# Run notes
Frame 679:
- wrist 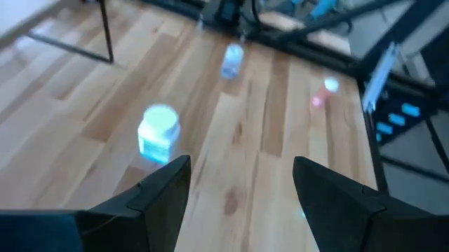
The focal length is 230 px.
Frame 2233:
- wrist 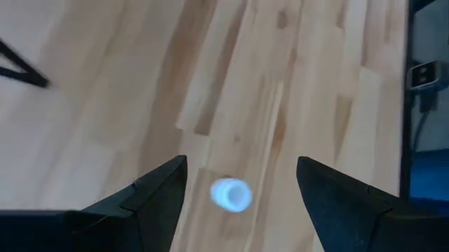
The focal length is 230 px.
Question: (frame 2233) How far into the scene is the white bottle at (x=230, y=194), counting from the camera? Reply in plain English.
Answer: Somewhere near 24.4 centimetres.

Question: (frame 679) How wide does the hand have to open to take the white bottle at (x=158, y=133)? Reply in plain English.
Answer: Around 5.0 centimetres, I'd say.

